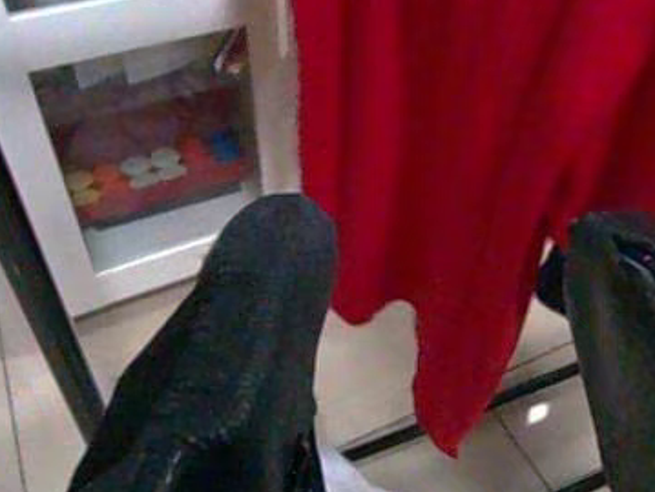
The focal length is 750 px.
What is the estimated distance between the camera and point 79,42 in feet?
2.428

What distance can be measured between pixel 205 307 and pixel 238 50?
0.791 m

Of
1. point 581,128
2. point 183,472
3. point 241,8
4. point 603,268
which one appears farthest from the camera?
point 241,8

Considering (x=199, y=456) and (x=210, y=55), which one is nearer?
(x=199, y=456)

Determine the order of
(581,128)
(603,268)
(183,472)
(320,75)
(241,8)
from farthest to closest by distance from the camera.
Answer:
(241,8) > (320,75) > (581,128) > (603,268) > (183,472)

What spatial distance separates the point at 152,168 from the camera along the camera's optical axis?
97.9 cm

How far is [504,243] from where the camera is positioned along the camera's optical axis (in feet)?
1.293

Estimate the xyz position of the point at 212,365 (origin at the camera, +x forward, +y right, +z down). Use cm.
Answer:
(6.6, -1.0, 1.0)

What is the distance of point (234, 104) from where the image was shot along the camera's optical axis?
917 mm

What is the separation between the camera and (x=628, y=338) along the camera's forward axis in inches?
2.98

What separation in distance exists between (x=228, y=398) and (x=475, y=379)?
0.466m

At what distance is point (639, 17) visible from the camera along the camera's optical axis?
0.285 metres

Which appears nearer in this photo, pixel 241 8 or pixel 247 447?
pixel 247 447

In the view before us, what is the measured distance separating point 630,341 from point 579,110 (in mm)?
268

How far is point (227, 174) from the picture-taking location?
983 millimetres

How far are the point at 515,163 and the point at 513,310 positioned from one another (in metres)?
0.098

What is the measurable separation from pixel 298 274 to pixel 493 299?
365 millimetres

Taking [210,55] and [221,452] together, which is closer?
[221,452]

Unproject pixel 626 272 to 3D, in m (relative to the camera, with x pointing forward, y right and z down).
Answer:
(0.076, 0.032, 0.003)

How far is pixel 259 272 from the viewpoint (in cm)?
7.6

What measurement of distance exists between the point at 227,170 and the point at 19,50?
322 mm

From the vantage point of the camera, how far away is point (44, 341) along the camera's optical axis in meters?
0.437

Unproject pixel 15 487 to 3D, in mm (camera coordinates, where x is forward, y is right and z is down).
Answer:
(844, -332, 258)
